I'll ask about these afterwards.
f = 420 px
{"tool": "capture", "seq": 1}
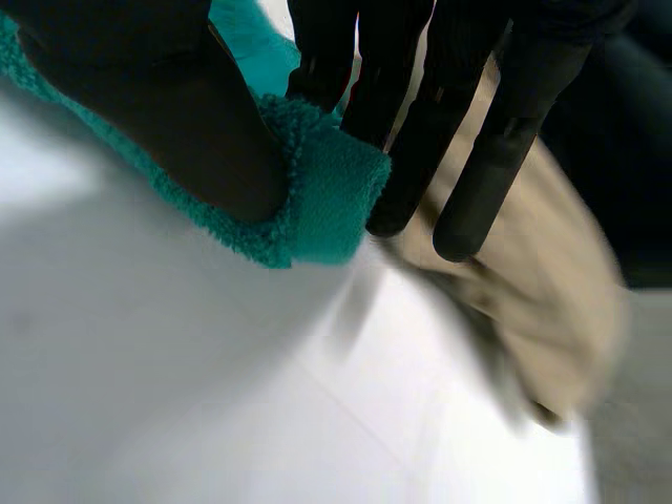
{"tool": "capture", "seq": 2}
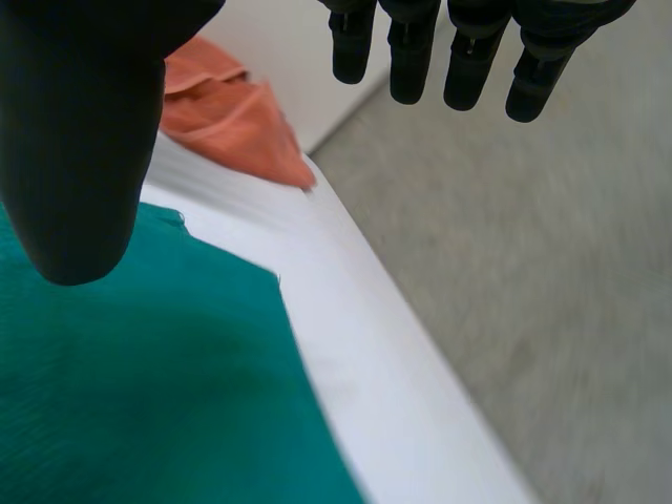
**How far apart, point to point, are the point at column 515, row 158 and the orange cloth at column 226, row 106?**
465 mm

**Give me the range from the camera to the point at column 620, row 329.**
546 mm

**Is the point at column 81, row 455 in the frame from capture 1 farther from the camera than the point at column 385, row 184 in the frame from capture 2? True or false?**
false

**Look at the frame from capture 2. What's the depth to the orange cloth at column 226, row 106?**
544 mm

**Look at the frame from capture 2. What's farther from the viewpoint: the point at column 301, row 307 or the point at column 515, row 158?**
the point at column 515, row 158

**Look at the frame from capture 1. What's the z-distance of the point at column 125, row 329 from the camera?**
119 mm

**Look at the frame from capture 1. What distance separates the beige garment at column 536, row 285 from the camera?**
190 mm

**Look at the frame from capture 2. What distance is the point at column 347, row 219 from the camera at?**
803 mm

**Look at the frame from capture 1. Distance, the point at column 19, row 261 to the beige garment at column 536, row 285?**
196 mm

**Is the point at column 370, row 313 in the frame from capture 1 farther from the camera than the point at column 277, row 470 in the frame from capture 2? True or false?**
false

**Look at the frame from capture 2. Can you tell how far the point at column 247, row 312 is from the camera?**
330 mm

